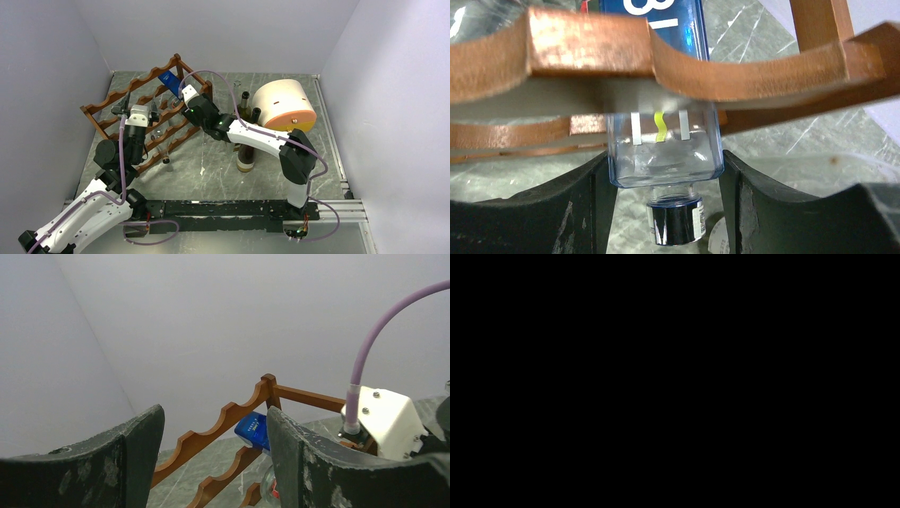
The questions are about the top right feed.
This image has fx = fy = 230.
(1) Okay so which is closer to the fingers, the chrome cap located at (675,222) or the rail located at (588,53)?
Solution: The chrome cap.
